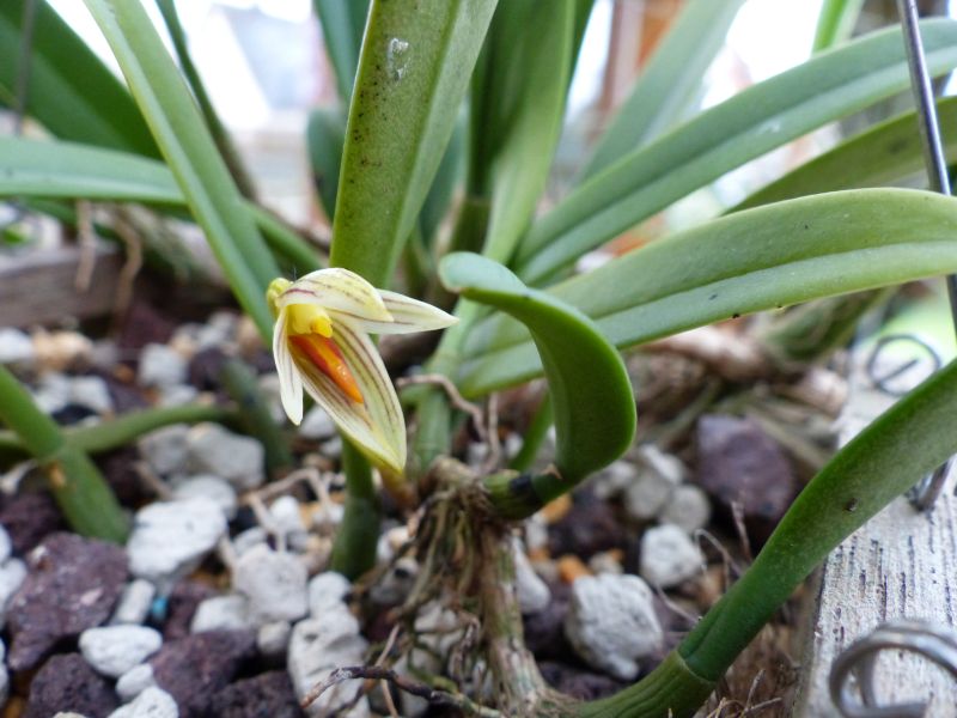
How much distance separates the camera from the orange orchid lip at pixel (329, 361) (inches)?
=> 5.0in
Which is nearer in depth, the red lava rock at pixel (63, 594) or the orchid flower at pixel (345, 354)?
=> the orchid flower
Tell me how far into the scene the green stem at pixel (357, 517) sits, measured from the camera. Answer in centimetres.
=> 16.0cm
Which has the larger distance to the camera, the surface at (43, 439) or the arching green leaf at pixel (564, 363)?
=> the surface at (43, 439)
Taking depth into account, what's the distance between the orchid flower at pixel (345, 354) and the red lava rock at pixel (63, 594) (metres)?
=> 0.067m
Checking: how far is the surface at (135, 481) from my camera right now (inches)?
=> 7.6in
